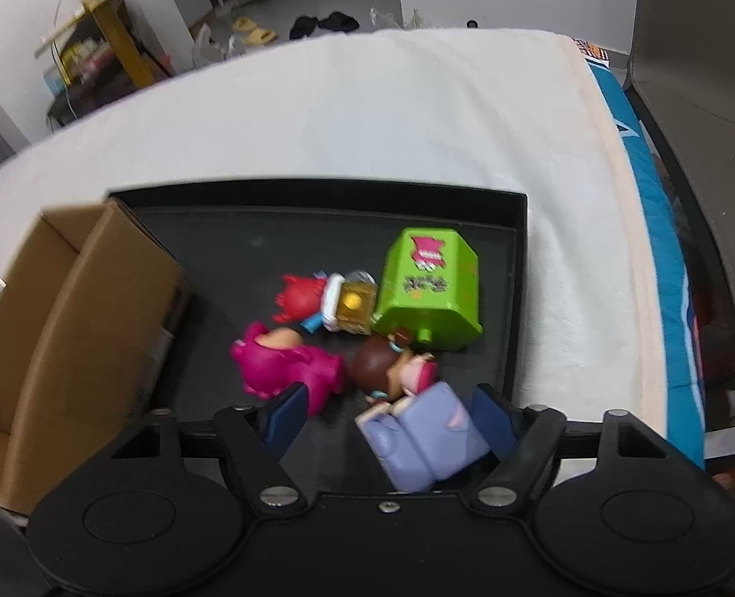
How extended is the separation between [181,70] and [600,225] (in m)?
1.97

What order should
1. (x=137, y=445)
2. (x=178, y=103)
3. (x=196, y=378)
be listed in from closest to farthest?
(x=137, y=445), (x=196, y=378), (x=178, y=103)

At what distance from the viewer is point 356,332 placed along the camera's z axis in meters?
0.22

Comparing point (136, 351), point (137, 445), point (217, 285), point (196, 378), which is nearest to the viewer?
point (137, 445)

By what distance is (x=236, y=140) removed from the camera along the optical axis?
38.8 centimetres

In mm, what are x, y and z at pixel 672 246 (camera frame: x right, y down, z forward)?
(238, -43, 215)

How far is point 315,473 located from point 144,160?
1.540 ft

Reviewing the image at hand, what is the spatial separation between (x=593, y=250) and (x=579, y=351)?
8.2 centimetres

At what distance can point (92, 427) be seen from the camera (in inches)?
6.55

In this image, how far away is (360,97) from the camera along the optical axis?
14.96 inches

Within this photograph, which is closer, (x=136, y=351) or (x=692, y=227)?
(x=136, y=351)

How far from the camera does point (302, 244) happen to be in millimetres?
273

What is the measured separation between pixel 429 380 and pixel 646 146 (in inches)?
12.69

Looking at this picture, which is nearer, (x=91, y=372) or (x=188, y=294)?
(x=91, y=372)

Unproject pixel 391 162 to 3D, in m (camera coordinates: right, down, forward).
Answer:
(0.020, -0.124, 0.320)

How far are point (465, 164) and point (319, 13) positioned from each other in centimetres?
197.1

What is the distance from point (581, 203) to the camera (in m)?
0.25

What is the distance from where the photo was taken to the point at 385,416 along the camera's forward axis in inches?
6.50

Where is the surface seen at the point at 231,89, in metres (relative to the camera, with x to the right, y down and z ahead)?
(-0.205, -0.308, 0.458)

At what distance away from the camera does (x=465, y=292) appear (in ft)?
0.61

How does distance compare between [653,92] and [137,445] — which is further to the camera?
[653,92]

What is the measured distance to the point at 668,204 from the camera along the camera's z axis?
0.769 ft

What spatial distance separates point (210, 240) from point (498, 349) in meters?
0.24
